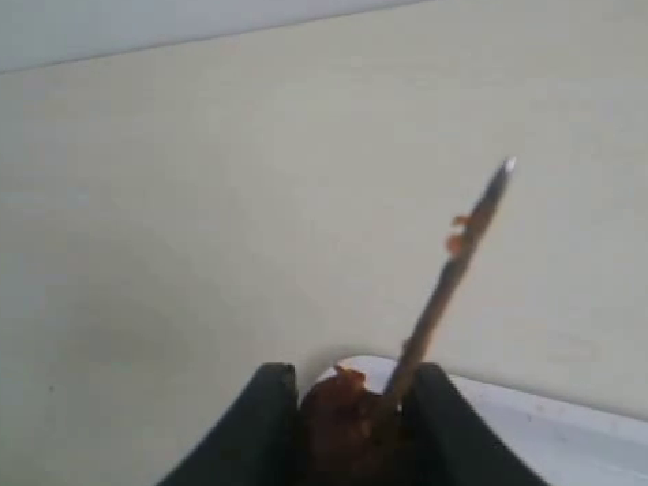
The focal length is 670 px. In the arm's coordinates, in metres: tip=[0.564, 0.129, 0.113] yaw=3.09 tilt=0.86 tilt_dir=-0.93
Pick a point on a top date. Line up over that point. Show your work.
Top date: pixel (343, 463)
Spot straight below the gripper: (357, 415)
Gap right in the image ~ 0.008 m (measured in the arm's xy plane; from this camera angle, the point appears left of the landing spot)
Gap up in the image ~ -0.007 m
Image right, in the arm's axes = (cos(yaw), sin(yaw)) = (cos(3.09), sin(3.09)) = (-0.999, 0.052)
Image up, in the arm's axes = (-sin(yaw), cos(yaw)) = (-0.052, -0.999)
Move = gap right * image right + gap up * image up = 0.008 * (-0.999, 0.052) + (-0.007) * (-0.052, -0.999) = (-0.008, 0.007) m
New position = tip + move = (0.564, 0.129) + (-0.008, 0.007) = (0.556, 0.136) m
Distance to move = sqrt((-0.008)**2 + 0.007**2) = 0.011 m
Lined up before moving (within 0.02 m)? 0.011 < 0.02, so yes
